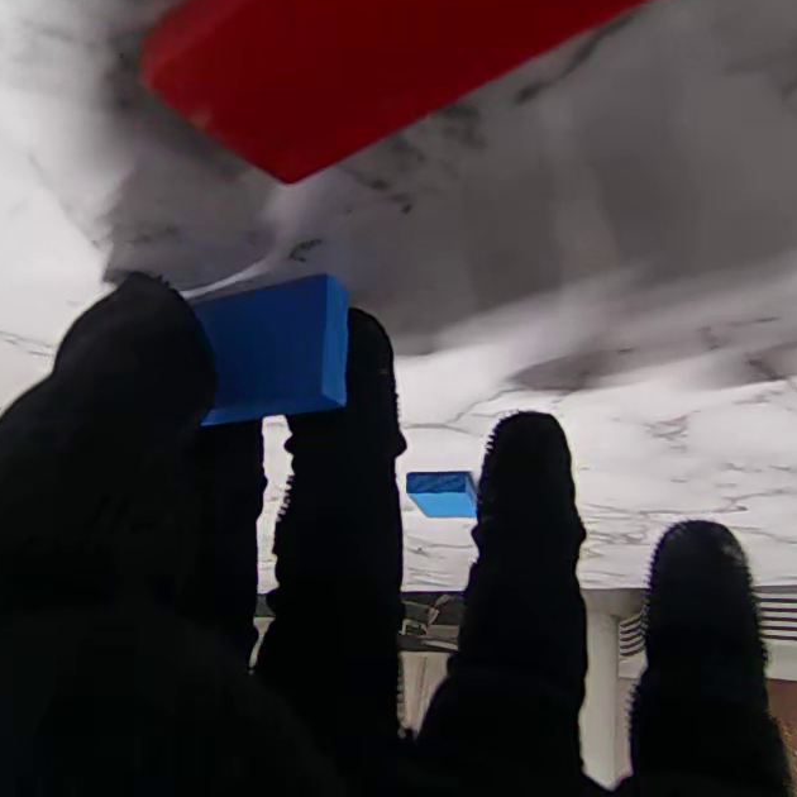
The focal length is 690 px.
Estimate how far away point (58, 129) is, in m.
0.079
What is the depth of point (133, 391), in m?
0.079
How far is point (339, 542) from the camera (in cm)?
11.1
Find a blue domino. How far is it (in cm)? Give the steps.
Pixel: (277, 327)
Endpoints: (267, 287), (282, 414)
Span in the image = sqrt((282 - 267)**2 + (414 - 287)**2) = 128 px
Physical span ~ 2.1 cm
Distance from the camera = focal length * physical span / span in the image = 690 * 2.1 / 128 = 11.3 cm
